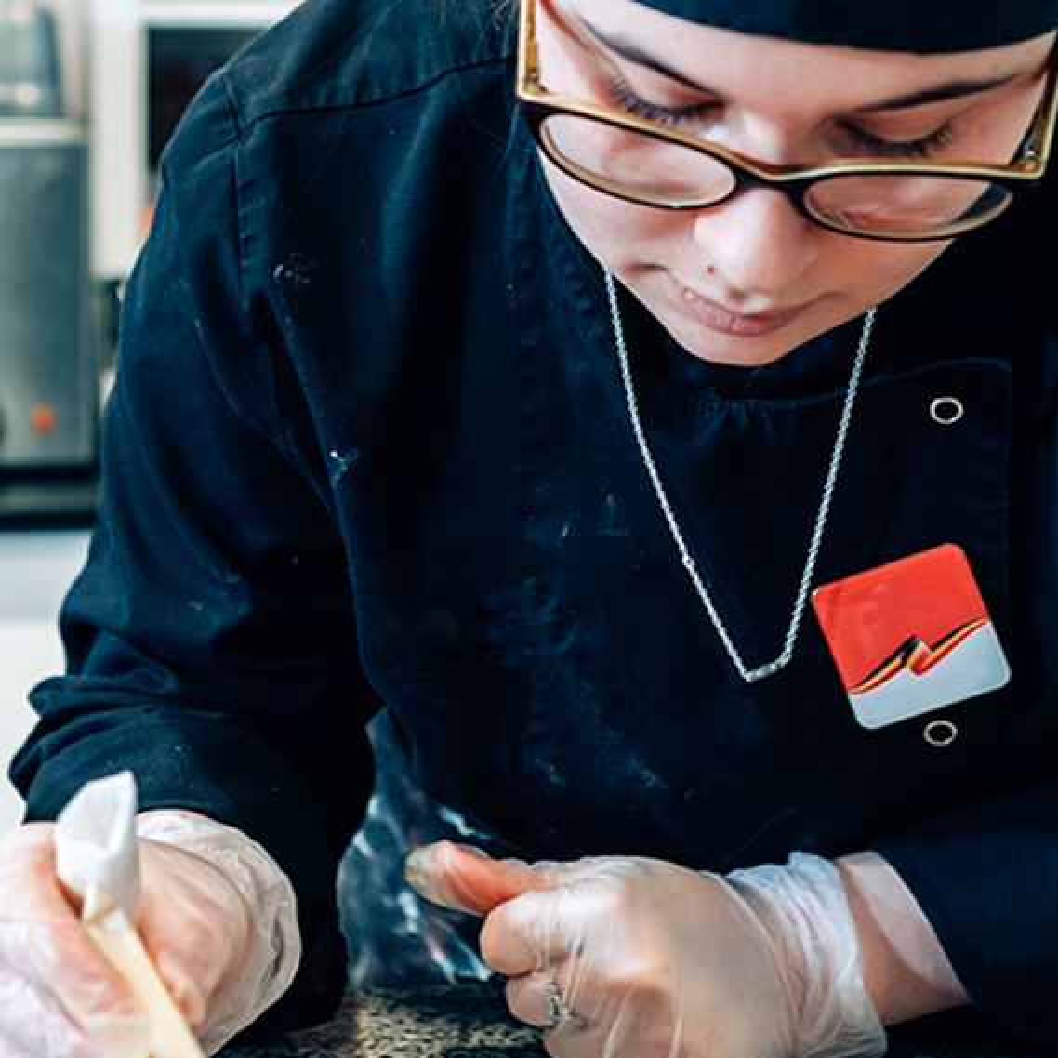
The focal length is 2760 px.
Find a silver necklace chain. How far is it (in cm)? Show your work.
Pixel: (672, 512)
Edge pixels: (608, 276), (785, 666)
Size in pixels = √((785 - 608)² + (666 - 276)²) = 428 px
True size ≈ 12.2 cm
Depth = focal length · true size / size in pixels = 2760 · 12.2 / 428 = 78.7 cm
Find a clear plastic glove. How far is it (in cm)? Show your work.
Pixel: (666, 969)
Edge pixels: (408, 880), (880, 1025)
Size in pixels = √((880 - 408)² + (1025 - 880)²) = 494 px
True size ≈ 12.9 cm
Depth = focal length · true size / size in pixels = 2760 · 12.9 / 494 = 72.1 cm
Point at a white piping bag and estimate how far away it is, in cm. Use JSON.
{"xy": [112, 925], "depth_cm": 60.8}
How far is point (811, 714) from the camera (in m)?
0.807
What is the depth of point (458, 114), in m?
0.776
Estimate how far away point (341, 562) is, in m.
0.827
